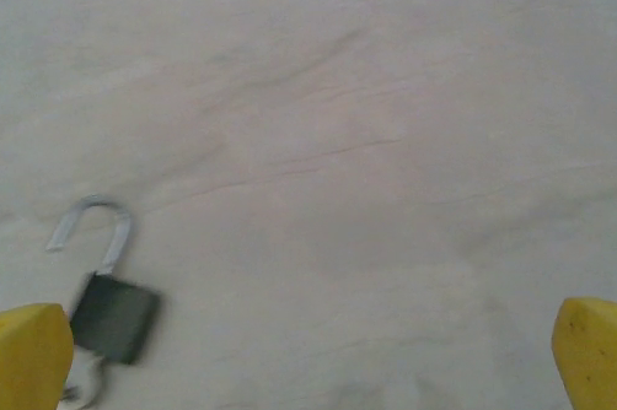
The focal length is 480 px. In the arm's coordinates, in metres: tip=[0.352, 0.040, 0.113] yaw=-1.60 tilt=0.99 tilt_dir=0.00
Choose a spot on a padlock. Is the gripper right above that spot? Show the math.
Padlock: pixel (112, 313)
Spot straight below the gripper: (326, 376)
Gap right in the picture ≈ -0.084 m
Gap up in the picture ≈ 0.024 m
Picture right, in the arm's axes = (cos(yaw), sin(yaw)) = (cos(-1.60), sin(-1.60)) = (-0.029, -1.000)
Picture up, in the arm's axes = (-sin(yaw), cos(yaw)) = (1.000, -0.029)
Move = gap right × picture right + gap up × picture up = -0.084 × (-0.029, -1.000) + 0.024 × (1.000, -0.029) = (0.026, 0.083) m
Goal = tip + move = (0.352, 0.040) + (0.026, 0.083) = (0.378, 0.123) m
Length of the move = √(0.026² + 0.083²) = 0.087 m
Lined up (within 0.02 m)? 0.087 ≥ 0.02, so no
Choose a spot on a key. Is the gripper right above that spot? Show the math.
Key: pixel (74, 408)
Spot straight below the gripper: (326, 376)
Gap right in the picture ≈ -0.095 m
Gap up in the picture ≈ -0.010 m
Picture right, in the arm's axes = (cos(yaw), sin(yaw)) = (cos(-1.60), sin(-1.60)) = (-0.029, -1.000)
Picture up, in the arm's axes = (-sin(yaw), cos(yaw)) = (1.000, -0.029)
Move = gap right × picture right + gap up × picture up = -0.095 × (-0.029, -1.000) + (-0.010) × (1.000, -0.029) = (-0.007, 0.095) m
Goal = tip + move = (0.352, 0.040) + (-0.007, 0.095) = (0.345, 0.135) m
Length of the move = √((-0.007)² + 0.095²) = 0.095 m
Lined up (within 0.02 m)? 0.095 ≥ 0.02, so no
